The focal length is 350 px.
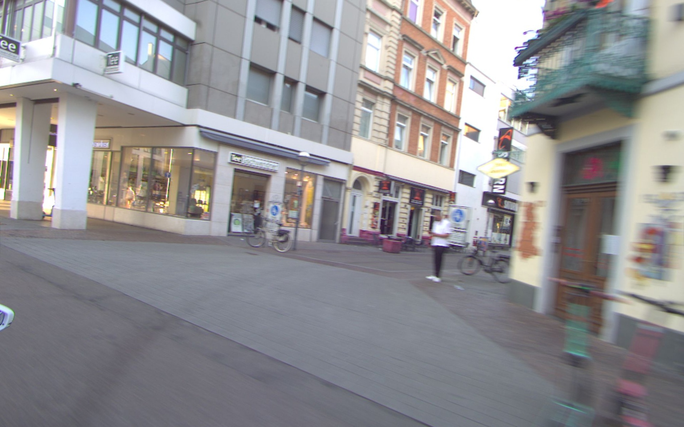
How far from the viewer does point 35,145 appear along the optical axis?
509 inches

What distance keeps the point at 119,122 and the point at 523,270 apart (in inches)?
628

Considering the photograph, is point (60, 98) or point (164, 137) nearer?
point (60, 98)

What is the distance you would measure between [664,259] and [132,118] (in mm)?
15854

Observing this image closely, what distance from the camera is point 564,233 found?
678cm

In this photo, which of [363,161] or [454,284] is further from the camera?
[363,161]

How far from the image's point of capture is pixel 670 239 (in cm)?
461

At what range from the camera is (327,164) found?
1758 cm

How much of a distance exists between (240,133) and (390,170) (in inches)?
385

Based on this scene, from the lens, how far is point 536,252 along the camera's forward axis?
23.7 feet

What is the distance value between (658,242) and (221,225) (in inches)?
530

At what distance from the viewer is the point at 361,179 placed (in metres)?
20.2

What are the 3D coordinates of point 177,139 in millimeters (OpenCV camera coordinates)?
(-6575, -3187, 13971)

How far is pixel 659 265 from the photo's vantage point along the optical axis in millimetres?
4716

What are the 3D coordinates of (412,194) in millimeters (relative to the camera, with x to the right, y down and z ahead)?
(4489, -1776, 22940)

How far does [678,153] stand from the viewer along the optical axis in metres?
4.66

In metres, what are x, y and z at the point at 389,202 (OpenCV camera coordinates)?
(2.96, -1.31, 22.83)

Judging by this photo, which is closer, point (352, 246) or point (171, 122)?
point (171, 122)

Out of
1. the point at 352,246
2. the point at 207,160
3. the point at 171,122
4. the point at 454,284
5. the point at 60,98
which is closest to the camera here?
the point at 454,284

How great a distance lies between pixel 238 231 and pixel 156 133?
200 inches

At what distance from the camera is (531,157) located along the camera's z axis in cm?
768

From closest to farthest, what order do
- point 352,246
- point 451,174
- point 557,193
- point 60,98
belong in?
point 557,193, point 60,98, point 352,246, point 451,174

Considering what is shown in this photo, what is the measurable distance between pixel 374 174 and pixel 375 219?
8.08 ft
